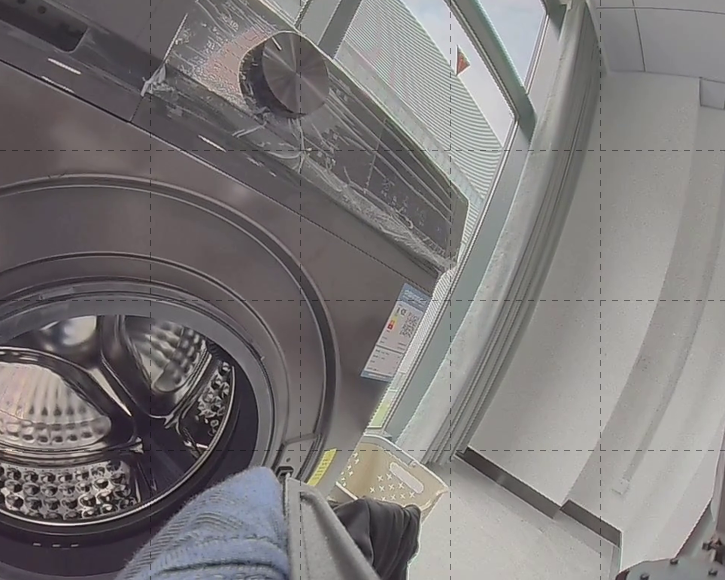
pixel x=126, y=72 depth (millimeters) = 172
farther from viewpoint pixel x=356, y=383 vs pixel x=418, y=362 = pixel x=418, y=362
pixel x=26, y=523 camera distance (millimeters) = 261
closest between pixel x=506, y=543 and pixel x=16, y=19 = pixel x=16, y=19
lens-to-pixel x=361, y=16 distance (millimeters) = 1084
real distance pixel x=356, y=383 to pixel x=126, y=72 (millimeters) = 361
